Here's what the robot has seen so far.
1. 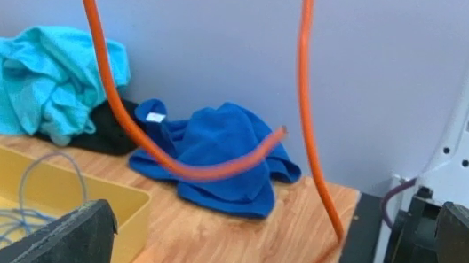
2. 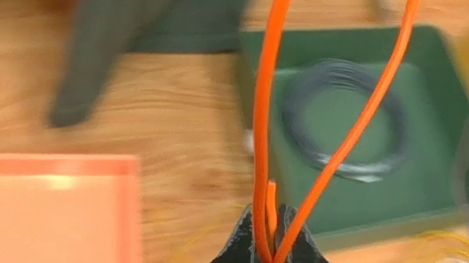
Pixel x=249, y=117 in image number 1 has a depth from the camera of 78.4 centimetres.
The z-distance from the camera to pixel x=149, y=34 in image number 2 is 52.1 centimetres.
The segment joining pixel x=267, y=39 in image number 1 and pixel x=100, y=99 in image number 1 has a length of 24.7 centimetres.
